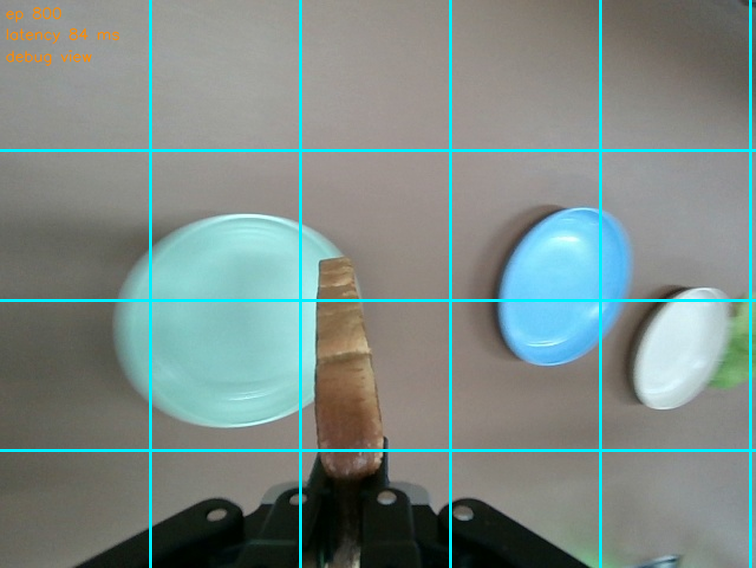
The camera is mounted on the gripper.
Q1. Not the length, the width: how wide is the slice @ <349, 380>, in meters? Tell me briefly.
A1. Edge to edge, the slice @ <349, 380> spans 0.017 m.

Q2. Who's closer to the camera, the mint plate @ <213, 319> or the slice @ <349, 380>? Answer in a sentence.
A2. Comparing how far the mint plate @ <213, 319> and the slice @ <349, 380> are from the camera, the nearer is the slice.

